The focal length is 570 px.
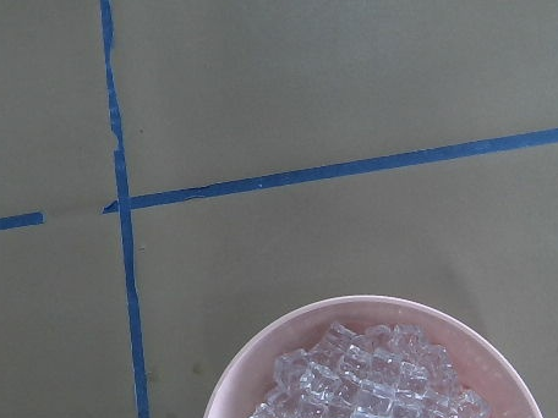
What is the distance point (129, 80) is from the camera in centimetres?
47.5

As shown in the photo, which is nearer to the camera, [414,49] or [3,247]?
[414,49]

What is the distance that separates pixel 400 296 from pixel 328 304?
0.104 metres

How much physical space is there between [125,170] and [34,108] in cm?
10.0

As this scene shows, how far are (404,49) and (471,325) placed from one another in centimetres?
21.4

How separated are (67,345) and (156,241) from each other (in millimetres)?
112

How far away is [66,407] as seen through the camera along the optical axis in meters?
0.452

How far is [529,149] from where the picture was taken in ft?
1.358

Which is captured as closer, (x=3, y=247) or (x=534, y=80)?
(x=534, y=80)

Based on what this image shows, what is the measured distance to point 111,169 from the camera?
0.468 meters

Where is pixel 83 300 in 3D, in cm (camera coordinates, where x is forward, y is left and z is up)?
(46.0, 15.9, -7.5)

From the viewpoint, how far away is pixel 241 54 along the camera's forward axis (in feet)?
1.509

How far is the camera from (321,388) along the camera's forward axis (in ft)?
1.238

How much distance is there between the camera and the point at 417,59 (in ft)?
1.427

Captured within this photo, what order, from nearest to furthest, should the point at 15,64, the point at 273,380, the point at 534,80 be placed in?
1. the point at 273,380
2. the point at 534,80
3. the point at 15,64

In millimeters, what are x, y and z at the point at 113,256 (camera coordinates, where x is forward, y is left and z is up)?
(460, 135, -38)

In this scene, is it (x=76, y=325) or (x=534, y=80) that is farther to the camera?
(x=76, y=325)

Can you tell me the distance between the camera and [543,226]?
406 millimetres

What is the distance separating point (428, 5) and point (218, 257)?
0.829ft

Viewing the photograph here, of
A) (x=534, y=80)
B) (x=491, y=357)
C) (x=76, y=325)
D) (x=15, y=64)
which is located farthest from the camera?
(x=15, y=64)

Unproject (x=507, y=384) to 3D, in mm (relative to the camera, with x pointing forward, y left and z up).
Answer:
(319, -130, -100)

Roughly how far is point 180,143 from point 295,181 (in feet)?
0.327

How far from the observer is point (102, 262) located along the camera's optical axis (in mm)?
461
